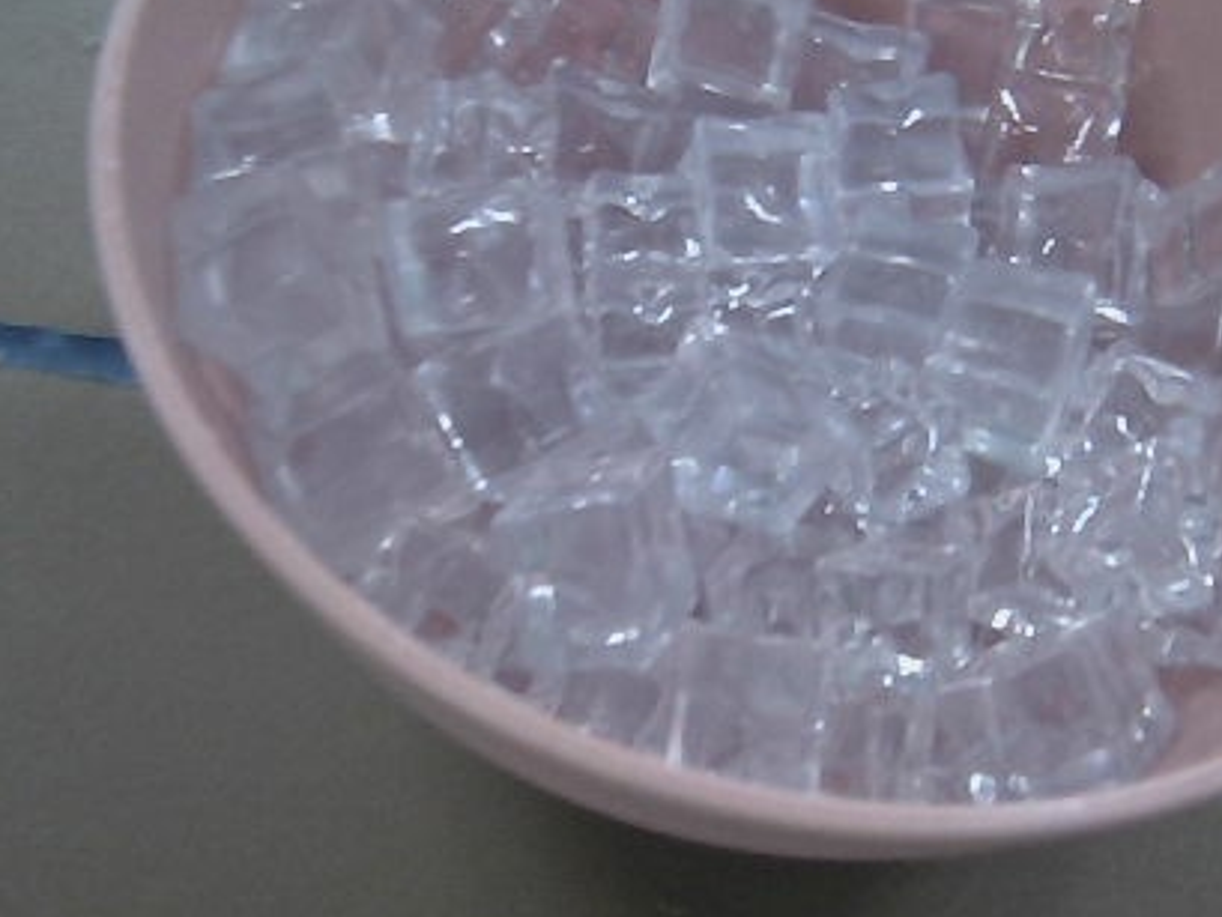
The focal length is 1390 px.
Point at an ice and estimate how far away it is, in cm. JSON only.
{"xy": [748, 709], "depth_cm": 18.6}
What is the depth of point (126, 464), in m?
0.262
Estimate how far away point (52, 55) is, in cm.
30.4
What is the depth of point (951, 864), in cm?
24.5
